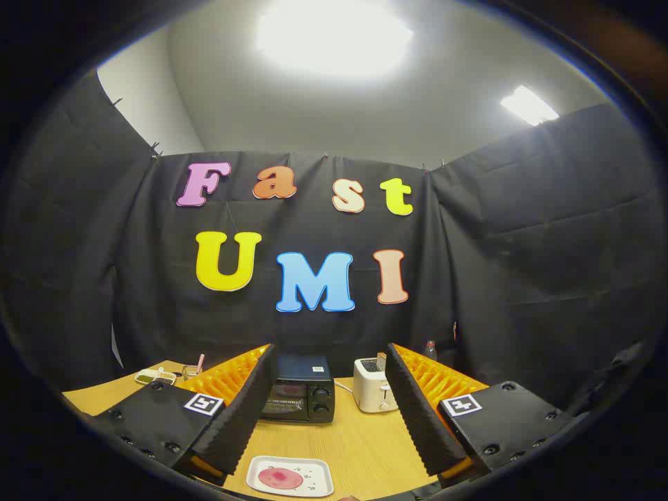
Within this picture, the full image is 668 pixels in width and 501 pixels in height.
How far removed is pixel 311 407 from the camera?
40.8cm

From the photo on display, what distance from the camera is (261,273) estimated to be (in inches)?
36.31

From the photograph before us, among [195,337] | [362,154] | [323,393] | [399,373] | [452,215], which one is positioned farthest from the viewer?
[362,154]

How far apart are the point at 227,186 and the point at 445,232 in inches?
45.69

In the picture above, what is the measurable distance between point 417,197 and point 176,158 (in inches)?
57.73

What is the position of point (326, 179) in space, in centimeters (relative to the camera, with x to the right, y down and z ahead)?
(-4.0, -42.9, 113.6)

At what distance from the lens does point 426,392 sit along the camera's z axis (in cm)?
7.4

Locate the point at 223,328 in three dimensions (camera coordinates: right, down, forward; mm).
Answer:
(-472, 374, 812)

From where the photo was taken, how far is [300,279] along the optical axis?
3.126 feet

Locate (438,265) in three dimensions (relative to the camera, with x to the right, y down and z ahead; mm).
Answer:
(530, 86, 1055)

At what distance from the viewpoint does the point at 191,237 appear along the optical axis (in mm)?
884

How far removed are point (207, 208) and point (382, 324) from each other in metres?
1.051

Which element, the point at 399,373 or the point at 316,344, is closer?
the point at 399,373

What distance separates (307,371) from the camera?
19.59 inches

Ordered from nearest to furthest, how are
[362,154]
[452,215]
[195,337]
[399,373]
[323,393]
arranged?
[399,373] < [323,393] < [195,337] < [452,215] < [362,154]

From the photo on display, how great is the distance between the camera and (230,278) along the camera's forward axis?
88.0cm

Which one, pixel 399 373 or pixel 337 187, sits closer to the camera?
pixel 399 373

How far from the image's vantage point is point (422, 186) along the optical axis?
121.5cm

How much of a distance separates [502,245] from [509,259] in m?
0.080

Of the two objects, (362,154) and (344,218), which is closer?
(344,218)

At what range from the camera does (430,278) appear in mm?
1043

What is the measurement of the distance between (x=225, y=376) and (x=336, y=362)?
0.937 m

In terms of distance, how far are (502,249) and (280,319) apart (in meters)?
1.001
